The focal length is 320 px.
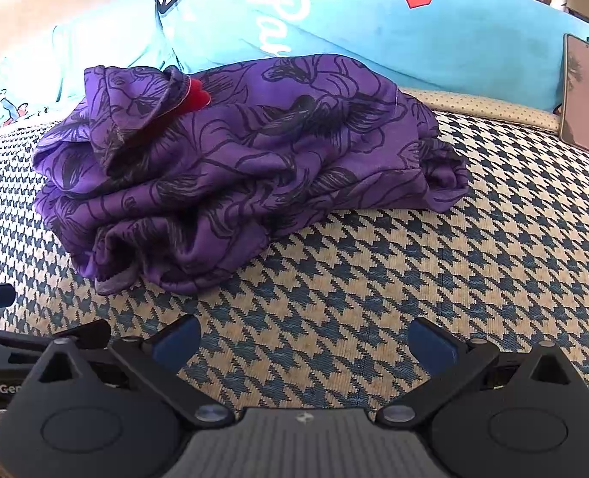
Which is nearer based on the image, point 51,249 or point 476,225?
point 476,225

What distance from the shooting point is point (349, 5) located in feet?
1.00

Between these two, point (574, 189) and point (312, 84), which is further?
point (574, 189)

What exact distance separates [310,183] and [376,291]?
84 millimetres

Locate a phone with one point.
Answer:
(582, 93)

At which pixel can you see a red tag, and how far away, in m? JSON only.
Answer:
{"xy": [197, 98], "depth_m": 0.202}

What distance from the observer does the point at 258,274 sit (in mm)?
223

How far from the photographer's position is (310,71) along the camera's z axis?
20.6 cm

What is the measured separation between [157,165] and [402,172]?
15.8cm

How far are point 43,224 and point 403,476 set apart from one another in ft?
1.30

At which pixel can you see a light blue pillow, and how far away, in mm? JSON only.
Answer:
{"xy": [366, 24], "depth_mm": 316}

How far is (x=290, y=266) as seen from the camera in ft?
0.73

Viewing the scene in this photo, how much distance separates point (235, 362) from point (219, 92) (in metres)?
0.23

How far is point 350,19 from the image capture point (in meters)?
0.32

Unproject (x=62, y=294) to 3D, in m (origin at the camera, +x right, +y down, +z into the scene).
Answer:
(-0.207, 0.048, 0.225)

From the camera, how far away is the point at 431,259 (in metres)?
0.21

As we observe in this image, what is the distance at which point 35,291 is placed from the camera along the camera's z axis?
0.23 metres

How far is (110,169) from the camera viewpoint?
17.8 cm

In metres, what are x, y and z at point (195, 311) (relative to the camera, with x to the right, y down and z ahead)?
(-0.069, 0.050, 0.210)

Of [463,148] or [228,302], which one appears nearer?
[228,302]
